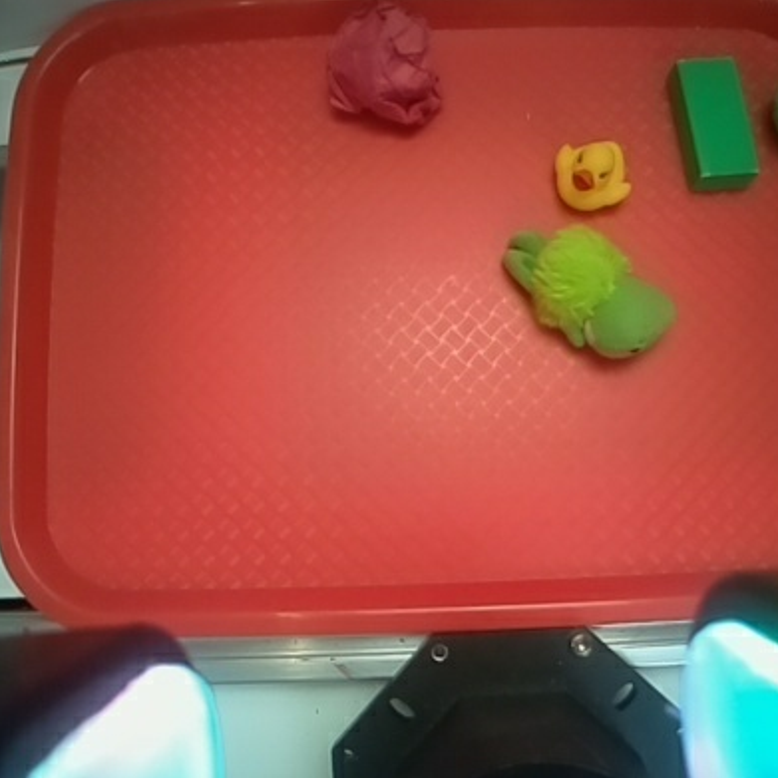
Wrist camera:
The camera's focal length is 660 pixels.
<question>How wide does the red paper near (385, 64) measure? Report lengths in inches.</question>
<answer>2 inches.</answer>
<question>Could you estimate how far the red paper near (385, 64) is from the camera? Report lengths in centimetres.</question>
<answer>30 centimetres.</answer>
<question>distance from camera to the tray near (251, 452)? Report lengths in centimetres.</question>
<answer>30 centimetres.</answer>
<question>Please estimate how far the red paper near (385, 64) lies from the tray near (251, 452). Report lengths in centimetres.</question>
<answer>19 centimetres.</answer>
